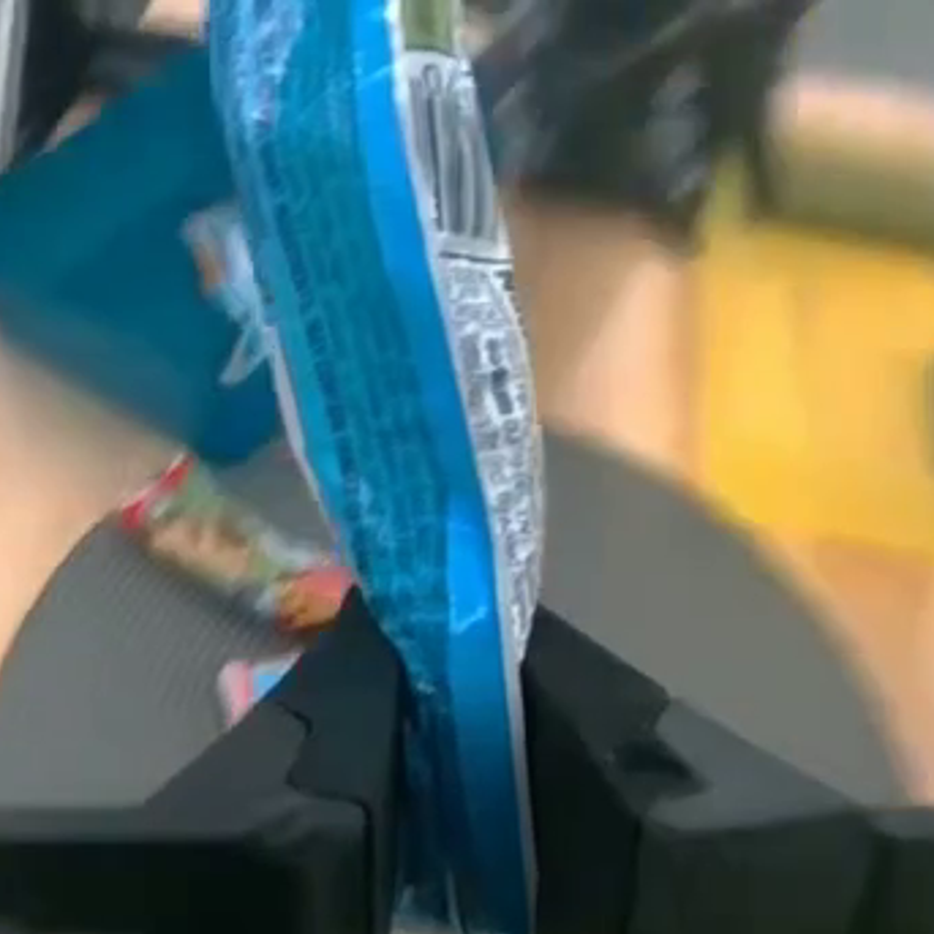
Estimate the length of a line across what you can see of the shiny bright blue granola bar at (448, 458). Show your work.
Physical size: about 2.5 cm
Edge pixels: (313, 485), (540, 440)
Size in the image = sqrt((540 - 313)^2 + (485 - 440)^2) = 231 px
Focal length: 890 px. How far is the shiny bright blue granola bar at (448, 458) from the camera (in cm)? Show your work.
Depth = focal length * physical size / size in the image = 890 * 2.5 / 231 = 9.6 cm
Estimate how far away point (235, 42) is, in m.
0.10
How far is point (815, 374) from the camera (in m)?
0.49
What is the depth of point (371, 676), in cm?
7.8
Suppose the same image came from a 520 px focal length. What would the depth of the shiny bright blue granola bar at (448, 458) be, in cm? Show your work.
Depth = focal length * physical size / size in the image = 520 * 2.5 / 231 = 5.6 cm
